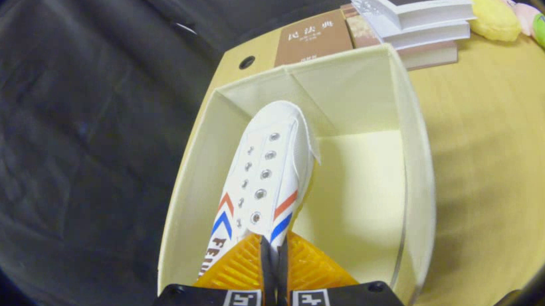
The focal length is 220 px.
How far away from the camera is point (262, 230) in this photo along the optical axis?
0.423ft

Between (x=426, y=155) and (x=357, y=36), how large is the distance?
35.4 centimetres

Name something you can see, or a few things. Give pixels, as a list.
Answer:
- black cloth wall (78, 99)
- yellow plush toy (494, 13)
- open cream fabric storage box (411, 179)
- tan worktop (484, 166)

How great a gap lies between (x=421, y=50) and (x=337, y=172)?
0.262 m

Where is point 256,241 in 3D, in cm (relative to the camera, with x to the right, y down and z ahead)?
(-1.0, 6.2, 12.3)

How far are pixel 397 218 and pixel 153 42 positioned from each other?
2.822 ft

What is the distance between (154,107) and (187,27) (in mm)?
411

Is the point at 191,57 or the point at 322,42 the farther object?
the point at 191,57

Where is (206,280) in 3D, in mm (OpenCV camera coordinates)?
(-32, 70, 84)

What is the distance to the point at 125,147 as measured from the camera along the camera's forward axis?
0.545 metres

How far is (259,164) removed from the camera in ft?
0.521

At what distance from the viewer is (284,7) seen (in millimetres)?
624

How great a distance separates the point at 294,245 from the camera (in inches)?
4.75

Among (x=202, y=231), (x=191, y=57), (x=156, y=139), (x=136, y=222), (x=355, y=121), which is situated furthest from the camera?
(x=191, y=57)

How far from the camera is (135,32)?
1.730ft

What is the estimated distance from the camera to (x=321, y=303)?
0.061 meters

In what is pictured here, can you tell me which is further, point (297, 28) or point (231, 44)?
point (231, 44)

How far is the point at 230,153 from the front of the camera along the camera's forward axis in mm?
244
